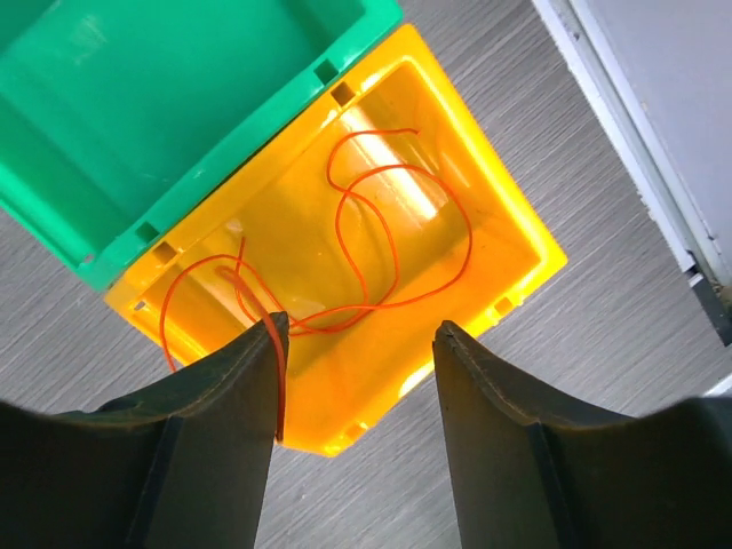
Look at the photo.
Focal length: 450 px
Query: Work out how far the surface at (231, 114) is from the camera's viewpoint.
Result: 23.0cm
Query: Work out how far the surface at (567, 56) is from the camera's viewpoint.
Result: 24.9cm
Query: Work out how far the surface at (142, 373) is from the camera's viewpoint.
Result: 26.2cm
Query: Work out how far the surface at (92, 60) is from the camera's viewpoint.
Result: 21.5cm
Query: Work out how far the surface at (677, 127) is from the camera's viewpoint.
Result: 27.1cm
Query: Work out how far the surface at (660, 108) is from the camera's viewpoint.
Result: 27.2cm
